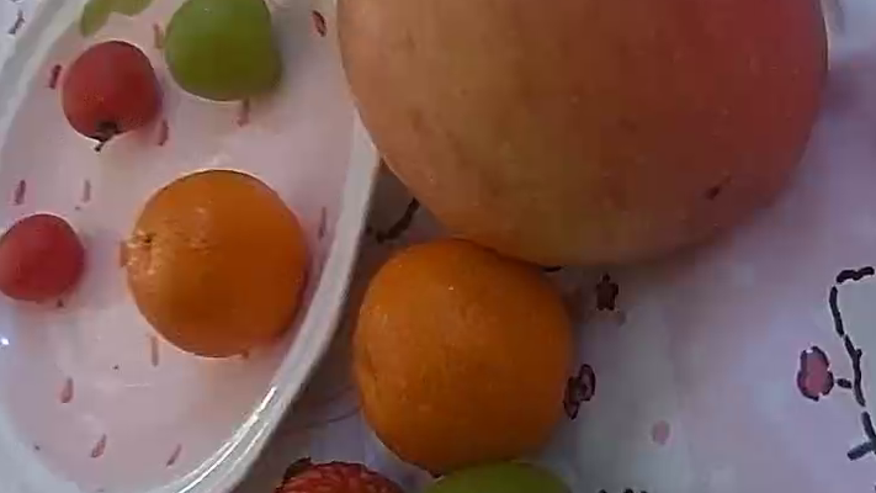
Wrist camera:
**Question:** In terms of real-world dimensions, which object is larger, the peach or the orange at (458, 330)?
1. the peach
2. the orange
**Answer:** 1. the peach

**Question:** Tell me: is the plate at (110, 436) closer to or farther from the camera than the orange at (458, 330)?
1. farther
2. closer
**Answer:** 1. farther

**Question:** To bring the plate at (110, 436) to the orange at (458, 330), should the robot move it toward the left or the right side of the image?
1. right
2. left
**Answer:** 1. right

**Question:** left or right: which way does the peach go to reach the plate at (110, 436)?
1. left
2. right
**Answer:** 1. left

